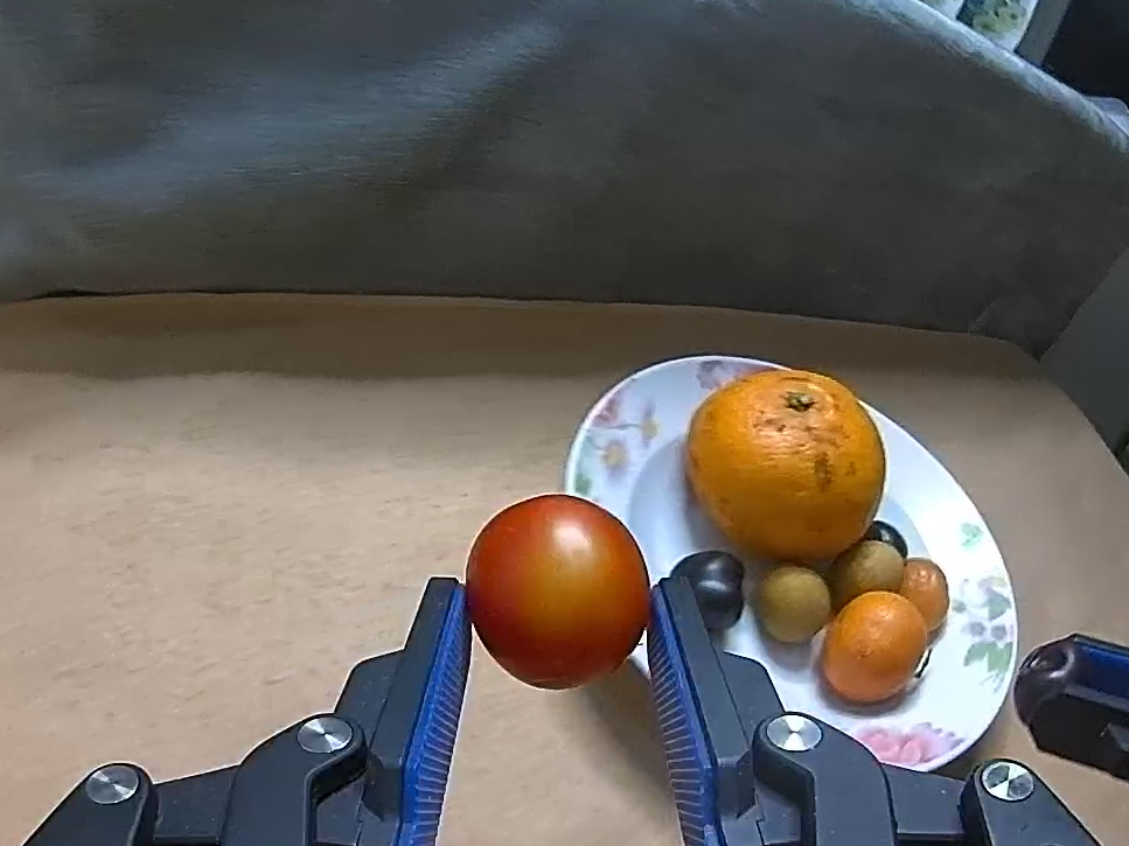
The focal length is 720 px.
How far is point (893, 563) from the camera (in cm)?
23.0
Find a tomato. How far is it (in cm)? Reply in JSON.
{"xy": [557, 584], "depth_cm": 10.9}
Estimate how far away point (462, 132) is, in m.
0.229
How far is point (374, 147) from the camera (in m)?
0.222
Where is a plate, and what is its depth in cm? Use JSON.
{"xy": [628, 446], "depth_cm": 25.1}
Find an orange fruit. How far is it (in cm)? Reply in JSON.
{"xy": [783, 456], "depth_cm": 22.1}
